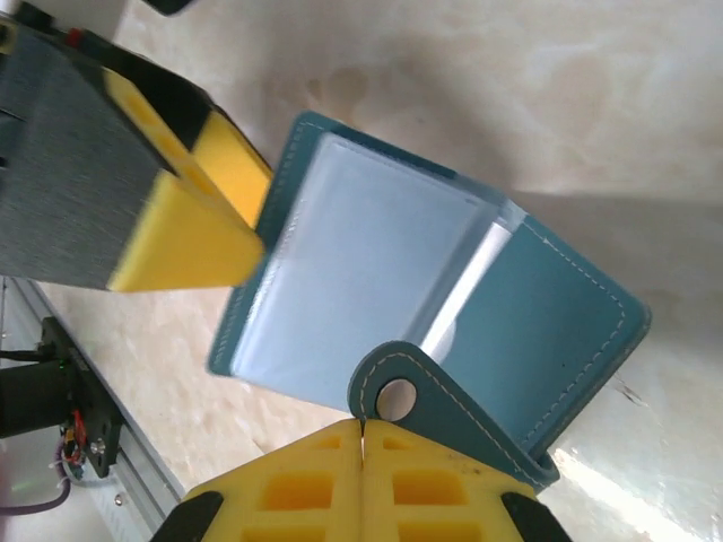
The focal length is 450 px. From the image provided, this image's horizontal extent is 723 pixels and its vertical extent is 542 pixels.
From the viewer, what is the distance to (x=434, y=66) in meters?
0.171

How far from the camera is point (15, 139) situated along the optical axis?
0.104m

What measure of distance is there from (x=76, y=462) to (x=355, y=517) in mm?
498

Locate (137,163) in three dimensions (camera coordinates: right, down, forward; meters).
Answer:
(-0.053, -0.027, 0.105)

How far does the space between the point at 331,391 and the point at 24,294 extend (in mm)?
602

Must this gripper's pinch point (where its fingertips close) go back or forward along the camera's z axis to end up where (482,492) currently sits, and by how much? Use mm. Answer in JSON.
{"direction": "back", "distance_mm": 30}

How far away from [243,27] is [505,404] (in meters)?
0.241

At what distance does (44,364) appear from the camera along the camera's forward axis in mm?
423

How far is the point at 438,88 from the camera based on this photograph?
170 millimetres

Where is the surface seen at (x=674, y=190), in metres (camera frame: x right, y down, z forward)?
(0.088, -0.024, 0.124)

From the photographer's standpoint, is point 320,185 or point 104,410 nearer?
point 320,185

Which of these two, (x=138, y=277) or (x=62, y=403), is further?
(x=62, y=403)

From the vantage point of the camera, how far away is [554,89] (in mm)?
143

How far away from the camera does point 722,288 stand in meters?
0.118

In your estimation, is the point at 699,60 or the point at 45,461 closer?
the point at 699,60

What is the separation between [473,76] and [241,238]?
0.104 meters

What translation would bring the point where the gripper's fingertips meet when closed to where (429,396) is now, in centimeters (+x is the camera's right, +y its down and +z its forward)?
(1.4, -1.0, 0.1)

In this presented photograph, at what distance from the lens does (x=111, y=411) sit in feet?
1.252

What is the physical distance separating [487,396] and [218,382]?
19.7cm

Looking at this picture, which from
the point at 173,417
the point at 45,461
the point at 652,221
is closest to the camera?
the point at 652,221

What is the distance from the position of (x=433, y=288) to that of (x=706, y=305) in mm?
75

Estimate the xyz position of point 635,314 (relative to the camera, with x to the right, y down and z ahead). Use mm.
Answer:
(66, 9, 106)

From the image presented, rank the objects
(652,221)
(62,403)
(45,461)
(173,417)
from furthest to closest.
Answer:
(45,461) → (62,403) → (173,417) → (652,221)

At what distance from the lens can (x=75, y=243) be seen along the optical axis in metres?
0.109

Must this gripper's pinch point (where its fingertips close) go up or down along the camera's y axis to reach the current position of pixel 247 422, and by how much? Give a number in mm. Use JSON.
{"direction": "down", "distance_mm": 51}

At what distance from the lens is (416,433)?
93mm

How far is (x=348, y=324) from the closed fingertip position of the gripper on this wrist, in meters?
0.051
